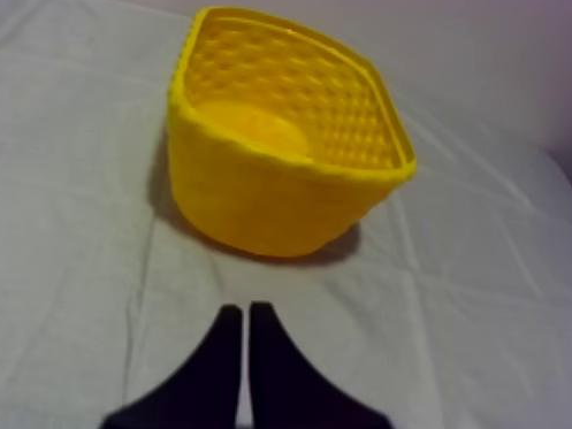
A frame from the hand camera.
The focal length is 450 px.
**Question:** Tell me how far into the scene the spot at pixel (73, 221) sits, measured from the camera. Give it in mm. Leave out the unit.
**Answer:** 284

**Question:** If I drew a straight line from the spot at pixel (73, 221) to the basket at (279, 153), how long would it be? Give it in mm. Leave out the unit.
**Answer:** 154

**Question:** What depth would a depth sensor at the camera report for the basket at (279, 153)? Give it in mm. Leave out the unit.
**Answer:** 240

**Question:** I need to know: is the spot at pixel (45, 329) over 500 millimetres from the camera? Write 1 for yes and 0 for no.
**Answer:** 0

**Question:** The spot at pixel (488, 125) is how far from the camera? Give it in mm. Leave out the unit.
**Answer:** 684

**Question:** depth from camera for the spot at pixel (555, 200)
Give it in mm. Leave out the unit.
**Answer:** 603

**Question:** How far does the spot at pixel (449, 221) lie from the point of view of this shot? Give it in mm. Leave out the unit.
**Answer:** 450

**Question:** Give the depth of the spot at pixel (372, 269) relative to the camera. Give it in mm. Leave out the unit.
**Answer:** 360

